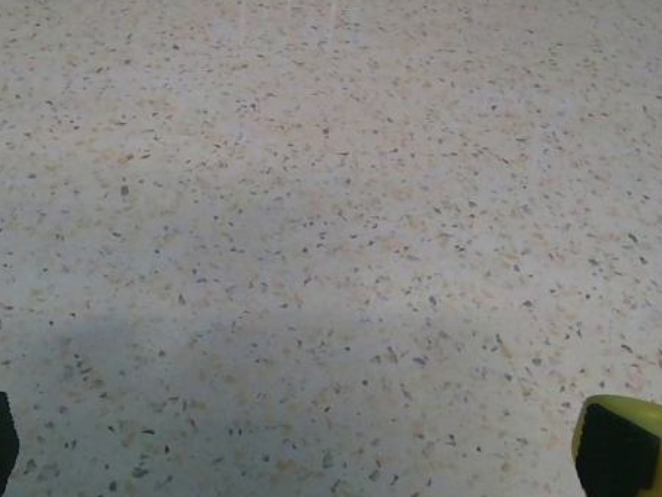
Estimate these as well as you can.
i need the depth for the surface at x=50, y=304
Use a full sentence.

The camera sees the surface at x=50, y=304 at a depth of 186 millimetres.

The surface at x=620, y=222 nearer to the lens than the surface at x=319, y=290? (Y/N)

N

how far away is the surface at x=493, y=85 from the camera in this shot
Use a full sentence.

From where the picture was taken, the surface at x=493, y=85 is about 307 millimetres away.

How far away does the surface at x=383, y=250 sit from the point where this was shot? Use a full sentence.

Measured from the camera, the surface at x=383, y=250 is 224 millimetres away.

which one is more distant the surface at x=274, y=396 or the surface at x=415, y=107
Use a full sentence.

Of the surface at x=274, y=396 and the surface at x=415, y=107, the one with the larger depth is the surface at x=415, y=107.

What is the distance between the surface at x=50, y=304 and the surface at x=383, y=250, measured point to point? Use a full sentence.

Taking depth into account, the surface at x=50, y=304 and the surface at x=383, y=250 are 122 millimetres apart.

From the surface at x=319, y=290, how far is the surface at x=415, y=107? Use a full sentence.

The surface at x=319, y=290 and the surface at x=415, y=107 sit about 124 millimetres from each other.

